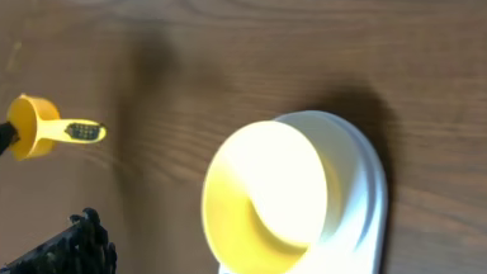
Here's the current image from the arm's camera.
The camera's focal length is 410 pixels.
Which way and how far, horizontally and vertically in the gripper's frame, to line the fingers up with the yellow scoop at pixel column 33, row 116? 27.8 centimeters left, 12.5 centimeters down
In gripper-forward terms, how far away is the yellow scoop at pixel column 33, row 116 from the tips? Around 29.9 centimeters
